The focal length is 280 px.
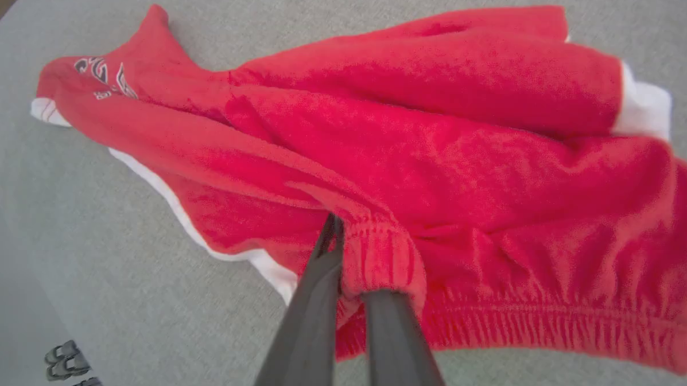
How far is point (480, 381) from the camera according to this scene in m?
0.118

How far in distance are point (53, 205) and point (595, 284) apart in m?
0.354

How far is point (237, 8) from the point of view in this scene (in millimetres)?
215

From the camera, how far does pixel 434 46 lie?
0.401ft

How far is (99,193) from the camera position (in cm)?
20.3

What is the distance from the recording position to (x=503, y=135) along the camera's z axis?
12.8 centimetres

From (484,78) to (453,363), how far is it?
0.123 m

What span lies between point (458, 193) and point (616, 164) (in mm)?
62

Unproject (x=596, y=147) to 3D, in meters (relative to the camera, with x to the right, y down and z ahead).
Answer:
(0.107, -0.019, 0.118)

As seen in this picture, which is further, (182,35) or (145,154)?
(182,35)

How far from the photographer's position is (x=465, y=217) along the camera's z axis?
0.433ft

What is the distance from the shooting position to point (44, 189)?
0.744 feet

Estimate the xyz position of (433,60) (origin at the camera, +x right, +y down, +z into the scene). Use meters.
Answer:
(0.040, -0.058, 0.124)

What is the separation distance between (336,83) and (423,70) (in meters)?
0.045

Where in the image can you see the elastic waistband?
[382,259]

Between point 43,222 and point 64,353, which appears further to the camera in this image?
point 64,353

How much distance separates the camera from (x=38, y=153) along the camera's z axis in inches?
9.52

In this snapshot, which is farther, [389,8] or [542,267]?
[389,8]
